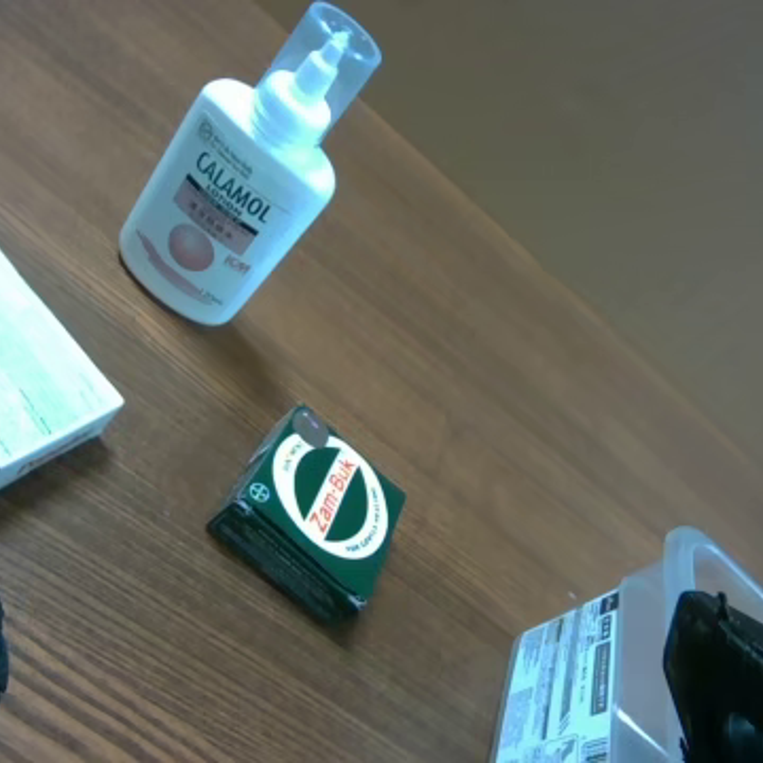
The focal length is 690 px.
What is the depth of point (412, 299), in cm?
44.5
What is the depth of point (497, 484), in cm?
38.5
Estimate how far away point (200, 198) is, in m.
0.27
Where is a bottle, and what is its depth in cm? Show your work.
Pixel: (238, 191)
Opposite edges: (186, 113), (324, 205)
Size in pixels = √((324 − 186)² + (205 − 113)²) = 166 px
Actual size ≈ 6.2 cm
Distance from the camera = focal length × actual size ÷ size in pixels = 690 × 6.2 ÷ 166 = 25.8 cm
